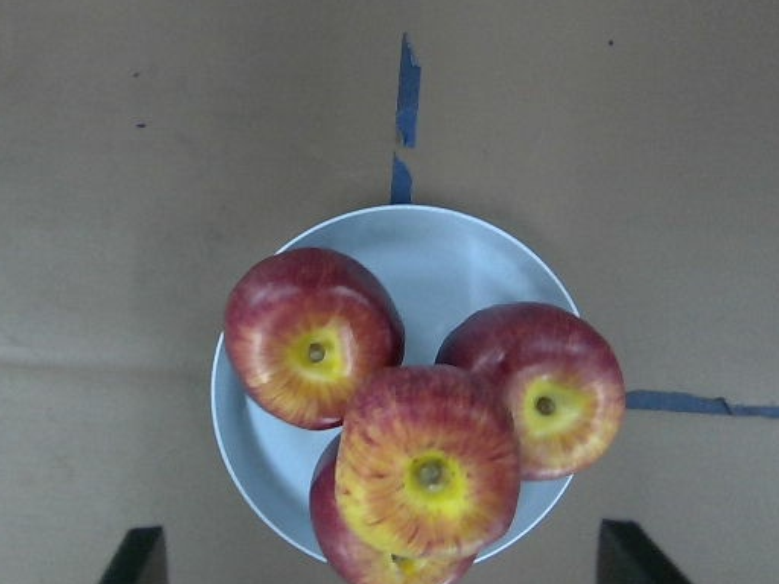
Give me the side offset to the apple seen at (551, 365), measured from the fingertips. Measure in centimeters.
Right 7.8 cm
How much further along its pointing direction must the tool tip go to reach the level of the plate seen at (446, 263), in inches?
7.4 in
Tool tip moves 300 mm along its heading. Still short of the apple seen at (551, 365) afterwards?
No
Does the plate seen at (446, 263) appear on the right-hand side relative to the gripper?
Yes
